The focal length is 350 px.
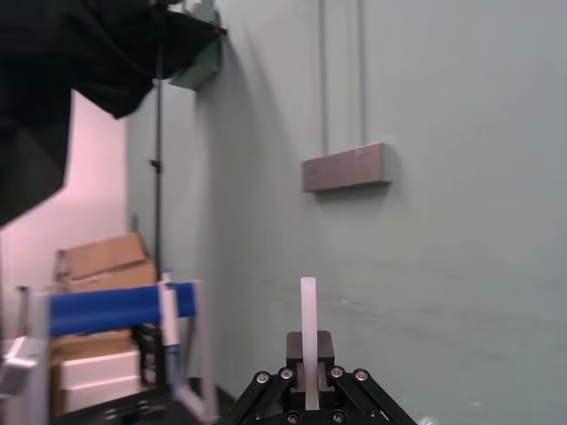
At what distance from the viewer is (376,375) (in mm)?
806

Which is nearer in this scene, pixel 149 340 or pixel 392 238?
pixel 392 238

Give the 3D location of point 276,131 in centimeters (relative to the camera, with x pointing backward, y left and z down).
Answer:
(-110.7, 3.2, -27.5)

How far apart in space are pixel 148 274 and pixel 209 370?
1.192 meters

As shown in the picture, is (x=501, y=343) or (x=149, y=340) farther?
(x=149, y=340)

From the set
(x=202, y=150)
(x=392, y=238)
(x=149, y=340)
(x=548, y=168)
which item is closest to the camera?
(x=548, y=168)

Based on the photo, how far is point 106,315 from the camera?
613mm

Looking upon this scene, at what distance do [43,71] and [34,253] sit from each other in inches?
60.96

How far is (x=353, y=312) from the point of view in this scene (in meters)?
0.865

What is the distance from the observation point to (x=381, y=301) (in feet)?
2.623

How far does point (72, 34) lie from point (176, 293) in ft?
3.022

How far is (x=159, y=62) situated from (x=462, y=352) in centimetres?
124.6

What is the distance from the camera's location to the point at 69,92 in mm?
1186

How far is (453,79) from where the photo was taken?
674 mm

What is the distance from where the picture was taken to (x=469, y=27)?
65.1cm

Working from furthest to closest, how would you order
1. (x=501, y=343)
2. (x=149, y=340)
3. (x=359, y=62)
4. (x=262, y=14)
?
(x=149, y=340)
(x=262, y=14)
(x=359, y=62)
(x=501, y=343)

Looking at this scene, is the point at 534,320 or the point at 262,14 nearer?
the point at 534,320

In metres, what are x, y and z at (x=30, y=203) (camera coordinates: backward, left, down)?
(-1.122, 0.833, -0.049)

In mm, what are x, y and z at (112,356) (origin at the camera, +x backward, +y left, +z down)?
(-1588, 798, 635)

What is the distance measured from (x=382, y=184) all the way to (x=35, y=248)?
2337 mm

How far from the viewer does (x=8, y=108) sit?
1140 mm

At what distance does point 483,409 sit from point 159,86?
1.306 metres

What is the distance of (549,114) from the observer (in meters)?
0.555
